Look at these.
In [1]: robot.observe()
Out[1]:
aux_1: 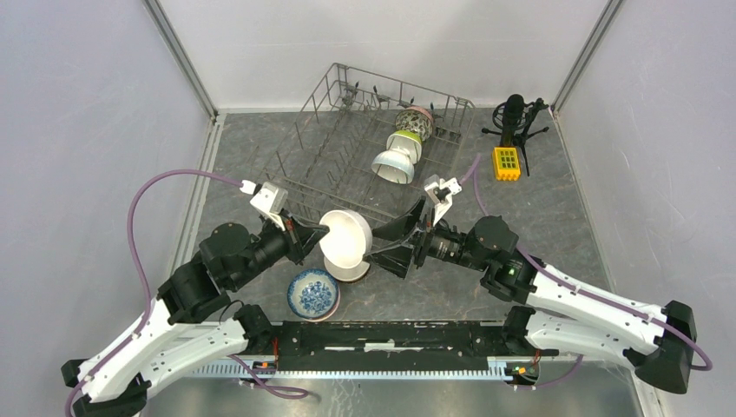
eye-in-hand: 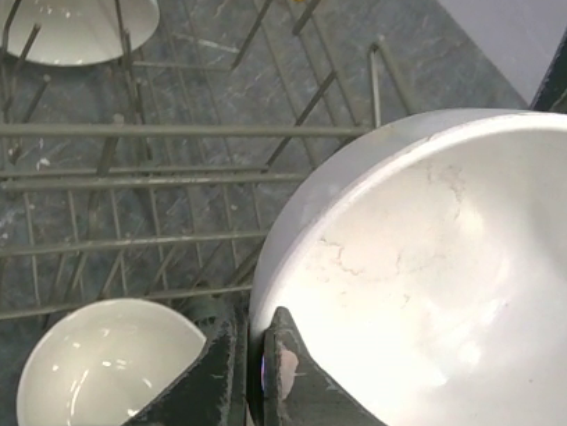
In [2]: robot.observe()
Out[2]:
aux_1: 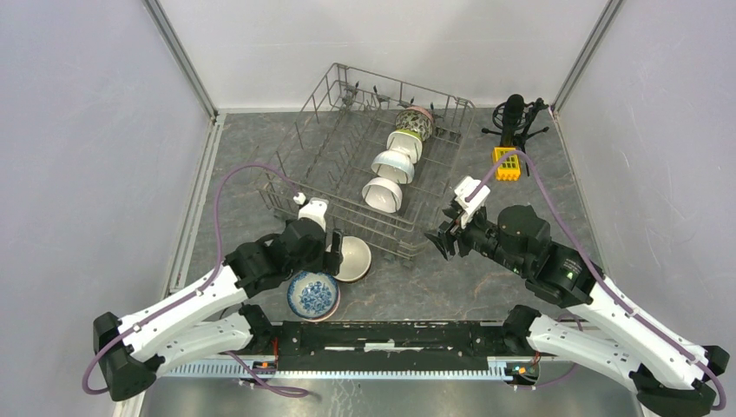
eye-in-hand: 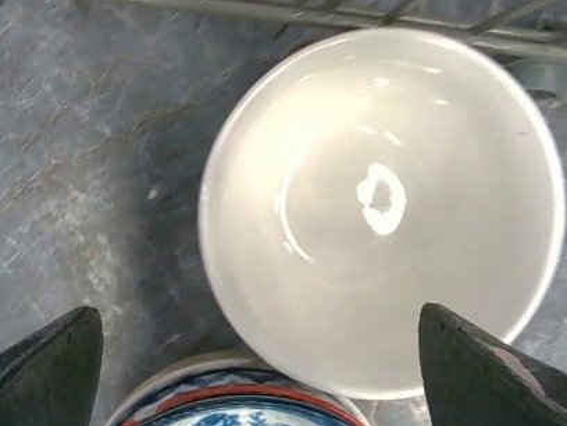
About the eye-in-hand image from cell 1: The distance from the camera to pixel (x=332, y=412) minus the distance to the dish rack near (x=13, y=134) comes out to -13cm.
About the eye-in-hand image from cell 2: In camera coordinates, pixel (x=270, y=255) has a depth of 22cm.
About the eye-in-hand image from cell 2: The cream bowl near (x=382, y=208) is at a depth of 24cm.
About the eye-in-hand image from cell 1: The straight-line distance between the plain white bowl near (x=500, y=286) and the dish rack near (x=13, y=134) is 17cm.
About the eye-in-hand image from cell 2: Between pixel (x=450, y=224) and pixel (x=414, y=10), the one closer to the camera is pixel (x=450, y=224).
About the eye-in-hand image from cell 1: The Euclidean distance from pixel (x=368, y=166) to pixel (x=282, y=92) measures 51cm.
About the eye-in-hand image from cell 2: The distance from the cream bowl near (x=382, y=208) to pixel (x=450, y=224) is 3cm.
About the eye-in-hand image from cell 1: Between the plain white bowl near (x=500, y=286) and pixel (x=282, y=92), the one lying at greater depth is pixel (x=282, y=92).
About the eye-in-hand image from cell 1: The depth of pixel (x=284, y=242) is 13cm.
